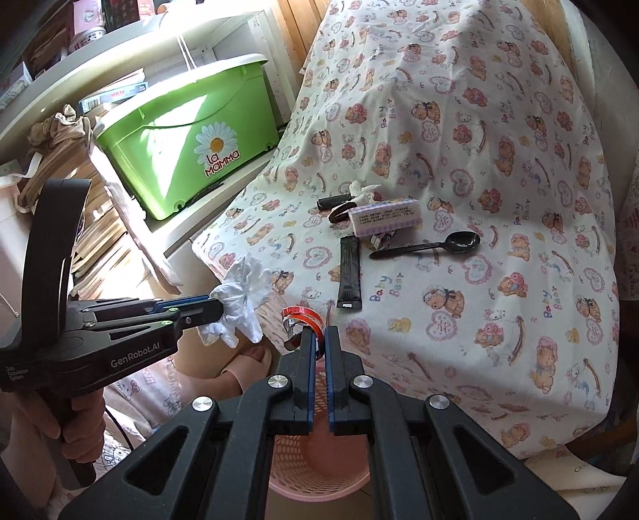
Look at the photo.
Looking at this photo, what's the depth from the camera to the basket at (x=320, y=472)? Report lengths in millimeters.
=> 400 millimeters
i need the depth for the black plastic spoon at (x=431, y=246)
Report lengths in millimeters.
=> 226 millimeters
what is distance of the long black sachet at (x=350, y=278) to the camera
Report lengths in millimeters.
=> 231 millimeters
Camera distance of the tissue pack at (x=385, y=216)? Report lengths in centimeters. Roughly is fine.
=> 24 centimeters
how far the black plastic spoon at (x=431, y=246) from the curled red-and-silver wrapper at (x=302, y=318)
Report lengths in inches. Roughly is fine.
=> 7 inches
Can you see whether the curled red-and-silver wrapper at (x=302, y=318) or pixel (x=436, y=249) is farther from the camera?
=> Pixel (x=436, y=249)
